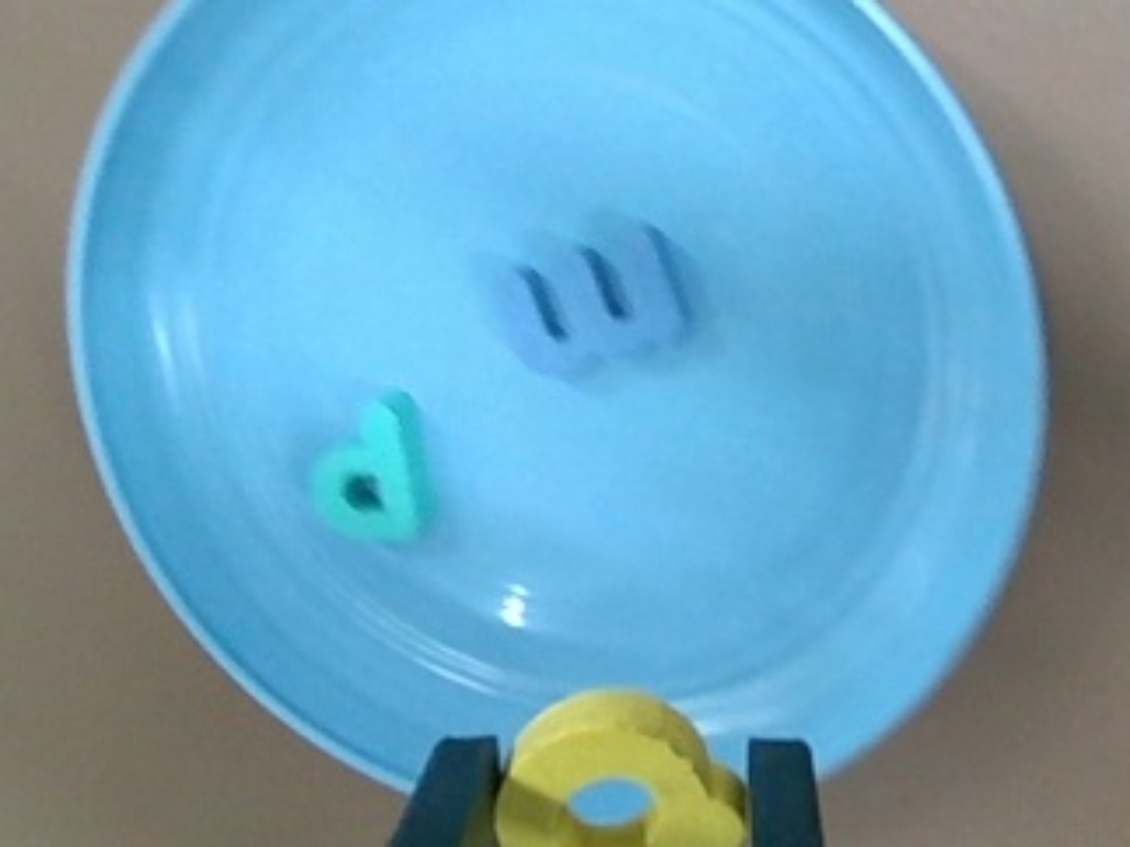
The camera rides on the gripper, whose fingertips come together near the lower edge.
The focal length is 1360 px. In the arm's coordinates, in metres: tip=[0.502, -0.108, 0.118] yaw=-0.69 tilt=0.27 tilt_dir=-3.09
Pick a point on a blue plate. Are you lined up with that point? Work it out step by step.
Blue plate: at (558, 330)
Where the gripper would land: (618, 815)
Gap right in the image ~ -0.045 m
Gap up in the image ~ 0.023 m
Image right, in the arm's axes = (cos(yaw), sin(yaw)) = (cos(-0.69), sin(-0.69)) = (0.771, -0.637)
Image up, in the arm's axes = (-sin(yaw), cos(yaw)) = (0.637, 0.771)
Move = gap right * image right + gap up * image up = -0.045 * (0.771, -0.637) + 0.023 * (0.637, 0.771) = (-0.020, 0.046) m
Goal = tip + move = (0.502, -0.108) + (-0.020, 0.046) = (0.482, -0.062) m
Distance to move = sqrt((-0.020)**2 + 0.046**2) = 0.050 m
Lined up (within 0.02 m)? 0.050 >= 0.02, so no
